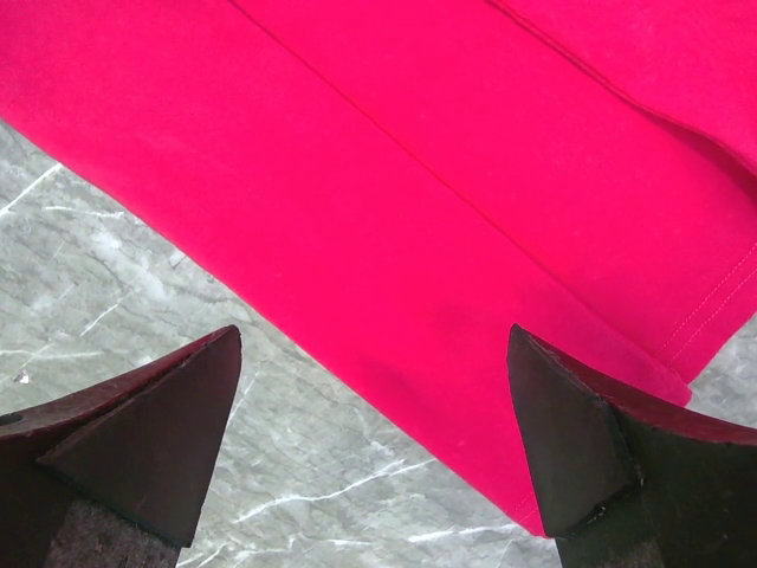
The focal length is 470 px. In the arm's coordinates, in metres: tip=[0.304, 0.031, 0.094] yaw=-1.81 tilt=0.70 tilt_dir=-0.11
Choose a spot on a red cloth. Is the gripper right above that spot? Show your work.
Red cloth: at (411, 180)
Where the gripper would land: (396, 289)
Error right in the picture ≈ 0.007 m
Error up in the picture ≈ 0.052 m
Picture right, in the arm's axes = (cos(yaw), sin(yaw)) = (cos(-1.81), sin(-1.81)) = (-0.237, -0.972)
Picture up, in the arm's axes = (-sin(yaw), cos(yaw)) = (0.972, -0.237)
Move = error right × picture right + error up × picture up = 0.007 × (-0.237, -0.972) + 0.052 × (0.972, -0.237) = (0.049, -0.019) m
Goal = tip + move = (0.304, 0.031) + (0.049, -0.019) = (0.353, 0.012) m
Distance to move = √(0.049² + (-0.019)²) = 0.053 m
Lined up (within 0.02 m)? 0.053 ≥ 0.02, so no
